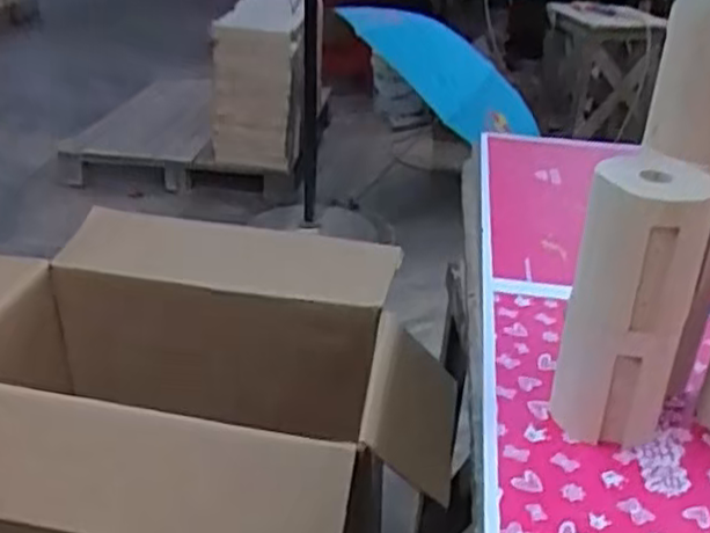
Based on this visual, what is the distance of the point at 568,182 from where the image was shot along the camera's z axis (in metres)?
1.18

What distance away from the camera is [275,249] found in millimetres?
1056

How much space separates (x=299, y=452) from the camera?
77.1 cm

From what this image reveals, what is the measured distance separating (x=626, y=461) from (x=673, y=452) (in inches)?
1.61

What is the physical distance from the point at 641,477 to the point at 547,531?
0.319ft

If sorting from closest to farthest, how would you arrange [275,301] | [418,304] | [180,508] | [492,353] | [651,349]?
1. [651,349]
2. [492,353]
3. [180,508]
4. [275,301]
5. [418,304]

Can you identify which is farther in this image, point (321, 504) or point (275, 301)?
point (275, 301)

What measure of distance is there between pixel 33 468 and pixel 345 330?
0.39 metres

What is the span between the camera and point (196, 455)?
31.27 inches

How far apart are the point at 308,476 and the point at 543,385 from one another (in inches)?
9.46

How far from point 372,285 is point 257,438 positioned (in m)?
0.27

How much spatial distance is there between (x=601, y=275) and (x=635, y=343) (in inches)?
2.09

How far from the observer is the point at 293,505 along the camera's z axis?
0.76 metres

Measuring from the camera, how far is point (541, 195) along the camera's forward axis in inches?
46.20

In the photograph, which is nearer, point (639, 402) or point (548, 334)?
point (639, 402)

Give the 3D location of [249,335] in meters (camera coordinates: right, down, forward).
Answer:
(-0.134, 0.088, 1.046)

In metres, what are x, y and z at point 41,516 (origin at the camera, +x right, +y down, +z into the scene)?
(-0.306, 0.244, 0.805)

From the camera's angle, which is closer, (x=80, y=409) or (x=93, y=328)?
(x=80, y=409)

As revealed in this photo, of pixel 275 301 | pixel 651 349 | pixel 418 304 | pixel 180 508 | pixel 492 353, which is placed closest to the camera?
pixel 651 349

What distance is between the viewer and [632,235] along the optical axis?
0.54 metres

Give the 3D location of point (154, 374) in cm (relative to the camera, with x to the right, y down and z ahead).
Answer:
(-26.7, 14.5, 109.9)

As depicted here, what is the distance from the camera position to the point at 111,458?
80.8cm

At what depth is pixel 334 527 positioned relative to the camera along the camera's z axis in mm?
745
